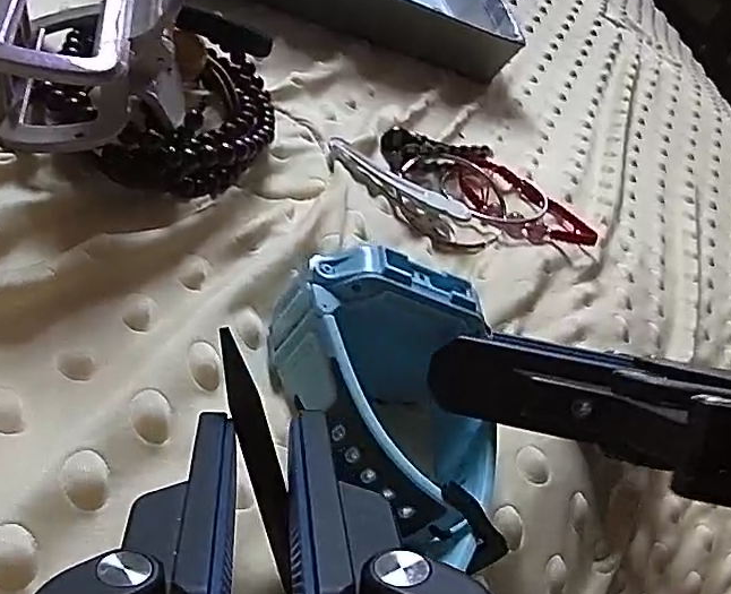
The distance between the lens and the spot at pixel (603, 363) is 14.9 centimetres.
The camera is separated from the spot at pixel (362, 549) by 9.2 centimetres.
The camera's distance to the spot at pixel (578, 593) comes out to 17.7 centimetres.
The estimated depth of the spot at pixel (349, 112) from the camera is 27.0 centimetres.
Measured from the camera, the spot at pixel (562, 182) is 31.7 centimetres away.
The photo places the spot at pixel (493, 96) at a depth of 37.3 centimetres.
